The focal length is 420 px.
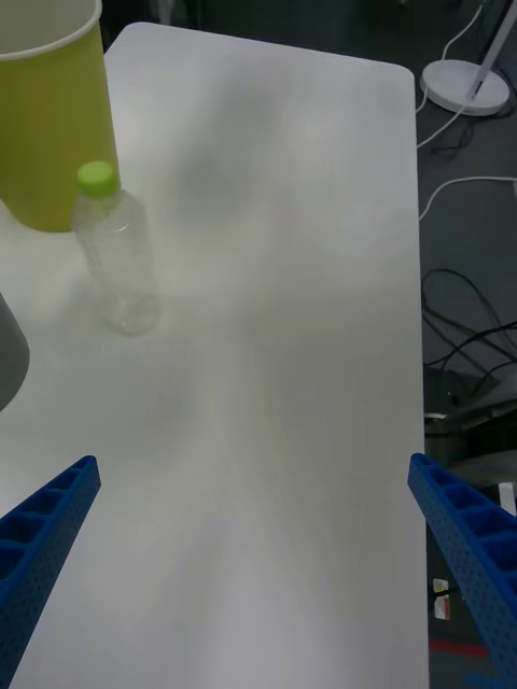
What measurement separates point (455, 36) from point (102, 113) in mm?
2727

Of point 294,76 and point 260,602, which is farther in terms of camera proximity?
point 294,76

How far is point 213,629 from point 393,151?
72.9 cm

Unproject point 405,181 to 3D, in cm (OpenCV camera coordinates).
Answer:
(23.9, -26.7, 68.0)

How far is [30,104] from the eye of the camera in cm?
41.5

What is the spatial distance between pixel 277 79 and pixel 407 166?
0.322 m

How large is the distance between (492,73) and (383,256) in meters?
2.105

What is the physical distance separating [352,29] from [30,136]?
8.531ft

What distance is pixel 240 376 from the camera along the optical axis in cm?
48.0

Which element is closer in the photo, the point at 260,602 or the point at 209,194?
the point at 260,602

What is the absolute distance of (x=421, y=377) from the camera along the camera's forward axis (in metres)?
0.497

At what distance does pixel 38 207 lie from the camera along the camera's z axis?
52.5 cm

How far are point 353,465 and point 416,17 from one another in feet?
9.916

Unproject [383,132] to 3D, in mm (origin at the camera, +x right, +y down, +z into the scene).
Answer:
(224, -378, 743)

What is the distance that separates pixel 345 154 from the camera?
70.2 centimetres

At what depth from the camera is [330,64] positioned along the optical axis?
0.852 metres

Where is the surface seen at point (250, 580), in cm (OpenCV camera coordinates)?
(-0.6, 21.0, 37.7)

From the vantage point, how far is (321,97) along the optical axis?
2.582 ft

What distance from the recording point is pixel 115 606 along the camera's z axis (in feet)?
1.185

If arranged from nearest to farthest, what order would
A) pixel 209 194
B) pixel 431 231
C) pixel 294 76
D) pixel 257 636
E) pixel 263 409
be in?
pixel 257 636 → pixel 263 409 → pixel 209 194 → pixel 294 76 → pixel 431 231

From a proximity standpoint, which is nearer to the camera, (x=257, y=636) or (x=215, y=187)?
(x=257, y=636)

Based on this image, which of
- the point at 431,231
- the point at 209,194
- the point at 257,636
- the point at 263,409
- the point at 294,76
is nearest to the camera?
the point at 257,636

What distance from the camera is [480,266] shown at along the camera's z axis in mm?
1452
